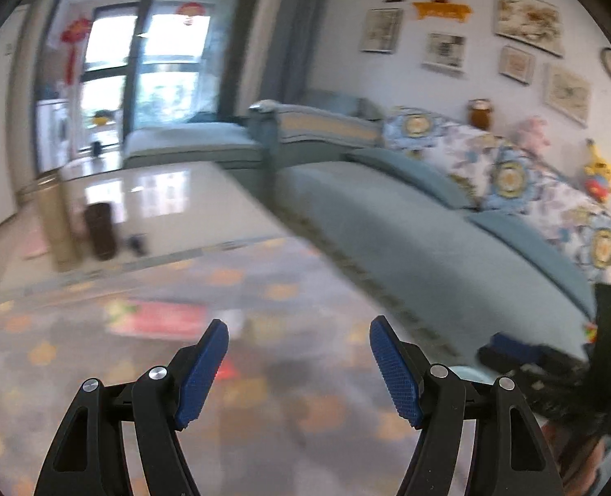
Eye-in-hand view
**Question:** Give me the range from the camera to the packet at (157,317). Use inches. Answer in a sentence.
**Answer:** The distance between the lens and the packet at (157,317) is 9.7 in.

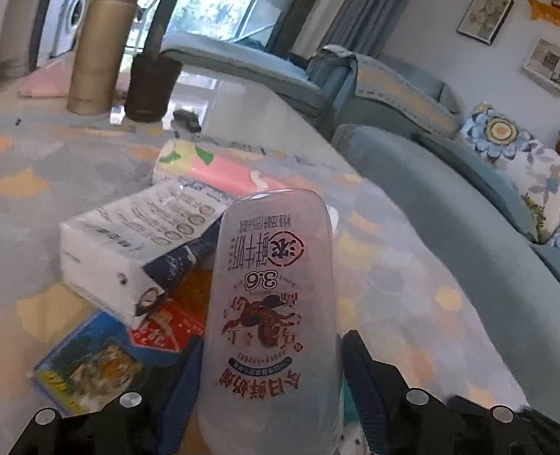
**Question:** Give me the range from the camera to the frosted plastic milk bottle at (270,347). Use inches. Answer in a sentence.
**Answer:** The distance between the lens and the frosted plastic milk bottle at (270,347) is 4.1 in.

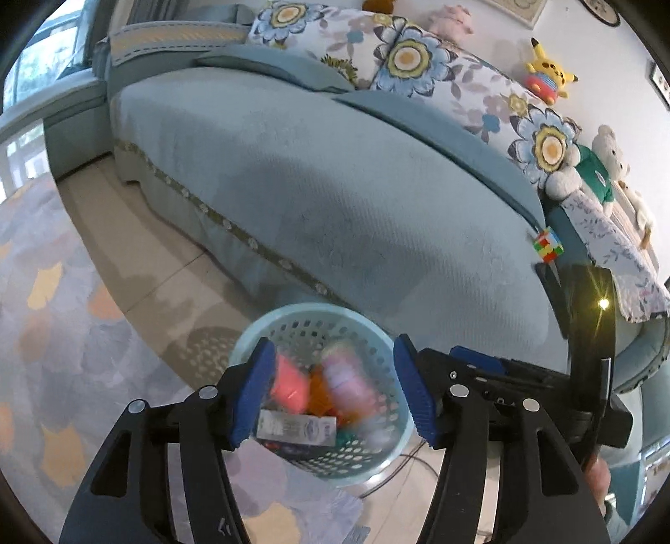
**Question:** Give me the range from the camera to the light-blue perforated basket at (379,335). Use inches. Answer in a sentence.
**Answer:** The distance between the lens and the light-blue perforated basket at (379,335) is 15.9 in.

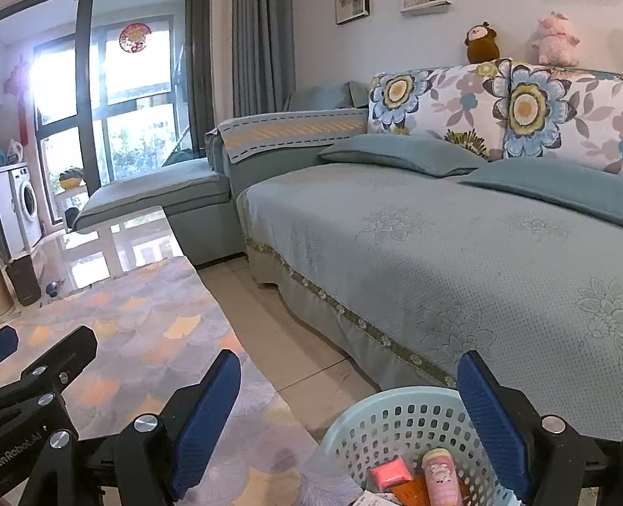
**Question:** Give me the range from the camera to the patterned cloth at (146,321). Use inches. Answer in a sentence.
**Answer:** The distance between the lens and the patterned cloth at (146,321) is 17.1 in.

